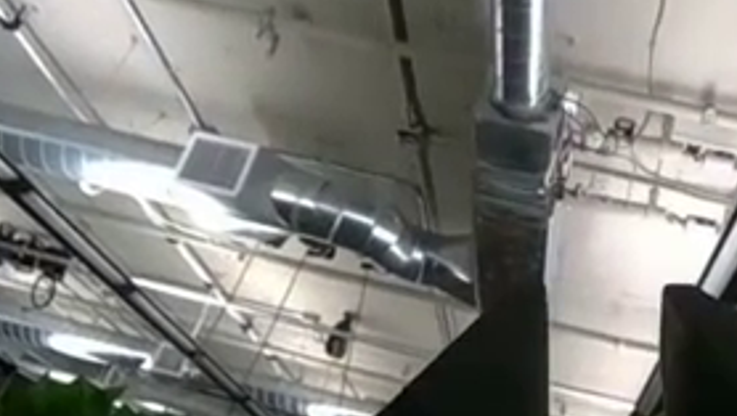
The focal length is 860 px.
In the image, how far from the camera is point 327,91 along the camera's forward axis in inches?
114.08

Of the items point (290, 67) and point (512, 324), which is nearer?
point (512, 324)

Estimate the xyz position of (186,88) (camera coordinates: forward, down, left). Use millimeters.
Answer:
(3163, -423, 618)

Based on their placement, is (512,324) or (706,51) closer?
(512,324)

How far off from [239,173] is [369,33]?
1.11m

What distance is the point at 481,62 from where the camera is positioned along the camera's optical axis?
2.49 m

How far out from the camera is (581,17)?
86.49 inches

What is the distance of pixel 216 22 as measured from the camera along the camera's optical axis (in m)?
2.74

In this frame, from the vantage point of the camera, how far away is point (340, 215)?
3.44 meters

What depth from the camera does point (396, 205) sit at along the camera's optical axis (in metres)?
3.52

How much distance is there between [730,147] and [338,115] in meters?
1.32

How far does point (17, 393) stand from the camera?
0.60 metres

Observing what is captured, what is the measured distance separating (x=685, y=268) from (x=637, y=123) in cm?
91.8

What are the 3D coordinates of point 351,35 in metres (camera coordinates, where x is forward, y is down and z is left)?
(2.567, -0.510, 0.043)

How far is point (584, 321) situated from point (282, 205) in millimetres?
1492

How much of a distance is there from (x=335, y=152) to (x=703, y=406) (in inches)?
125.89

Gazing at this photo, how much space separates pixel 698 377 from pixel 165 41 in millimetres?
2985

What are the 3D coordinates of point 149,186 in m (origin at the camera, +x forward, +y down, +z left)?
(3.600, -0.089, 0.838)

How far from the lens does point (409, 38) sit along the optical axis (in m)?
2.49

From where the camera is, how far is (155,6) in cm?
276.5
